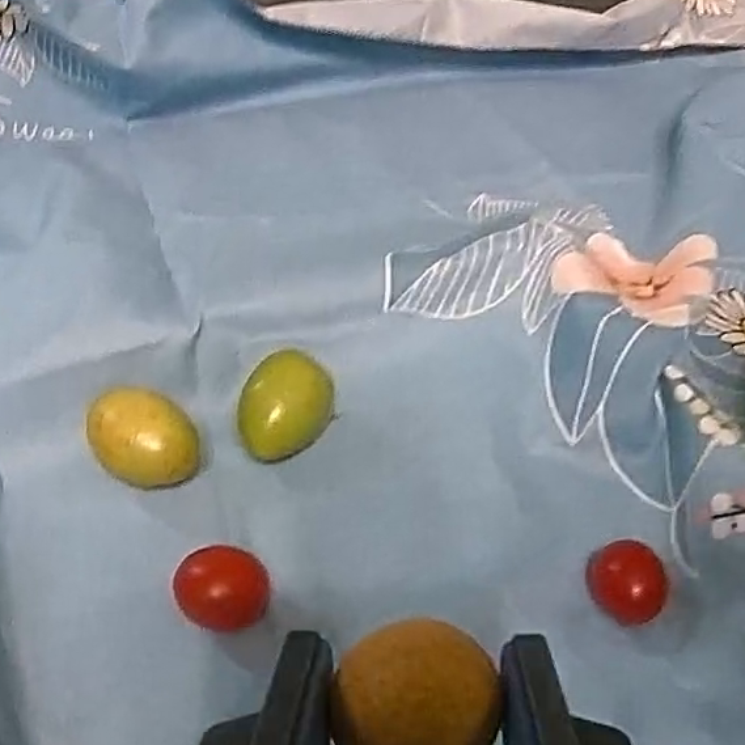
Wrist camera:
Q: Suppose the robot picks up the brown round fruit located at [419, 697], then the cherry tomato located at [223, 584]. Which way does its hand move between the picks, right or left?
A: left
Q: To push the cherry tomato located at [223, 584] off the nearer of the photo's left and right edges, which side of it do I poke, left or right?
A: right
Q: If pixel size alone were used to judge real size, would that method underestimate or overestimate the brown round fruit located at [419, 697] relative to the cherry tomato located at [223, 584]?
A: overestimate
